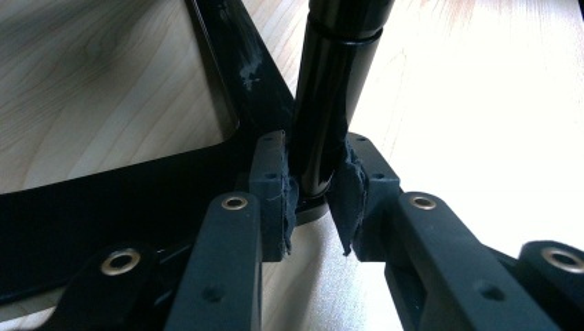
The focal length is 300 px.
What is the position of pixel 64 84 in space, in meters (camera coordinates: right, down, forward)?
(-0.115, -0.041, 0.149)

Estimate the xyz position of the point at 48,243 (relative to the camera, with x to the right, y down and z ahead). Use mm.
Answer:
(-84, 27, 102)

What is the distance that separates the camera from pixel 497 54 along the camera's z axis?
0.198 m

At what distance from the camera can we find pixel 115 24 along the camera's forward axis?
0.179m

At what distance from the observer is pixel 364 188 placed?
8.2 centimetres

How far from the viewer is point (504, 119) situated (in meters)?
0.165

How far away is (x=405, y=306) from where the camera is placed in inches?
2.74

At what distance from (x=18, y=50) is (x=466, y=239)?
0.221 meters

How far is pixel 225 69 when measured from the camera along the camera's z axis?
0.505ft

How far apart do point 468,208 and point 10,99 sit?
0.218m

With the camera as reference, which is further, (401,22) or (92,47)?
(401,22)

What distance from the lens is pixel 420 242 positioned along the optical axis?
0.063 metres

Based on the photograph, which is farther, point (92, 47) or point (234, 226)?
point (92, 47)

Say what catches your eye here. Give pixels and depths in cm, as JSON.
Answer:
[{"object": "black post", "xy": [329, 104], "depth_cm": 7.8}]

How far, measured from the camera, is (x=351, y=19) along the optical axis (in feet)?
0.201

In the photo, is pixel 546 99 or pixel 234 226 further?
pixel 546 99

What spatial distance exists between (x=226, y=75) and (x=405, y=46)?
0.118 m

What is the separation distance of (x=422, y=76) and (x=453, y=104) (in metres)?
0.025
